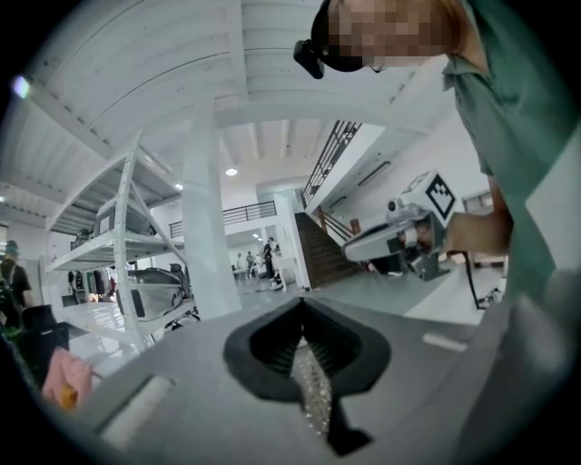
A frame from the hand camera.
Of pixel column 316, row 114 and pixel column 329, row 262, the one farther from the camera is pixel column 329, row 262.
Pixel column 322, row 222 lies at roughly 470 centimetres from the camera.
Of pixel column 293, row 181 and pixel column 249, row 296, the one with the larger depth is pixel column 293, row 181.
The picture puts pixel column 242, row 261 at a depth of 548 centimetres.
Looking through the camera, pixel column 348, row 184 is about 369 centimetres away.
